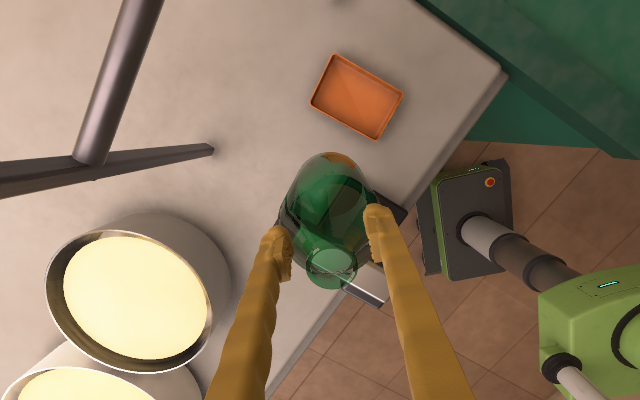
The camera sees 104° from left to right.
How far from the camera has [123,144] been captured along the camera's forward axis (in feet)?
2.04

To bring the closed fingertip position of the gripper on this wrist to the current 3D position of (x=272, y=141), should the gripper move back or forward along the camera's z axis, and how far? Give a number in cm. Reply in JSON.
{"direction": "forward", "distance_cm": 44.0}

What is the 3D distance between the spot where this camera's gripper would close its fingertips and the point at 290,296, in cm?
61.8

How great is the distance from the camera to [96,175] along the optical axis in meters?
0.30

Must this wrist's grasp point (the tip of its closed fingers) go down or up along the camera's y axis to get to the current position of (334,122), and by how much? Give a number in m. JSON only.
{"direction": "up", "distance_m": 0.207}

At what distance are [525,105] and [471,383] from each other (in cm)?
209.7

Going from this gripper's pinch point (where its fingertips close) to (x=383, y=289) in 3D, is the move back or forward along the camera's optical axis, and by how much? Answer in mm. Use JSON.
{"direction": "forward", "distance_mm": 201}

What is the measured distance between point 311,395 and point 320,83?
7.407 feet

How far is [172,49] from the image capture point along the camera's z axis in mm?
563

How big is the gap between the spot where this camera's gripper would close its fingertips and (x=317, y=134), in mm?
469

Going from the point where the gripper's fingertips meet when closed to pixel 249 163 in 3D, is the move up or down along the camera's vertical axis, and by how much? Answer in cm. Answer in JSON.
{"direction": "up", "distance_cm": 11.4}

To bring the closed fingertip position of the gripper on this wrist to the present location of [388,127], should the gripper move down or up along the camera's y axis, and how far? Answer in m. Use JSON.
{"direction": "up", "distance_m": 0.196}

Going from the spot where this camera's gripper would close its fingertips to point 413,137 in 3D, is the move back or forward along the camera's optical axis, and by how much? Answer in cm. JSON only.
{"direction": "forward", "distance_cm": 43.0}

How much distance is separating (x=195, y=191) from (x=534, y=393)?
2.75 metres

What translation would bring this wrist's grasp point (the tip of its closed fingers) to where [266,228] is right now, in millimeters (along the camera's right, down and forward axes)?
(-149, 54, 500)

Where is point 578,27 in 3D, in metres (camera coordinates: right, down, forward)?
(0.579, -0.386, 0.560)

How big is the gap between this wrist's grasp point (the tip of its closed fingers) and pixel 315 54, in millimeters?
521

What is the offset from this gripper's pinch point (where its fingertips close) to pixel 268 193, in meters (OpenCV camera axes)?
(-0.138, -0.039, 0.475)

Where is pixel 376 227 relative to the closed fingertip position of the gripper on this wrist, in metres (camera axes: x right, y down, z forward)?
(0.026, -0.007, -0.034)

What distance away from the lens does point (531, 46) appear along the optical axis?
1.762ft
